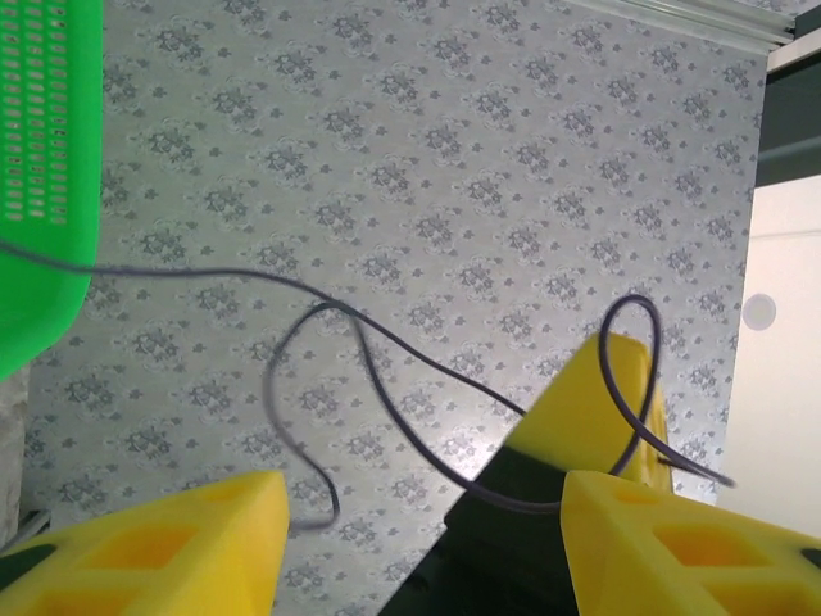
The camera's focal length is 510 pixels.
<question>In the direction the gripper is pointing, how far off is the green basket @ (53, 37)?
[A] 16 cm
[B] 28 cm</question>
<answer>[B]</answer>
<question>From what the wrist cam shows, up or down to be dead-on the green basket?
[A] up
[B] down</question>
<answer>[A]</answer>
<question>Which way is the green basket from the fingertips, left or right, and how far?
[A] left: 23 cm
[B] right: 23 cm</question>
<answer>[A]</answer>
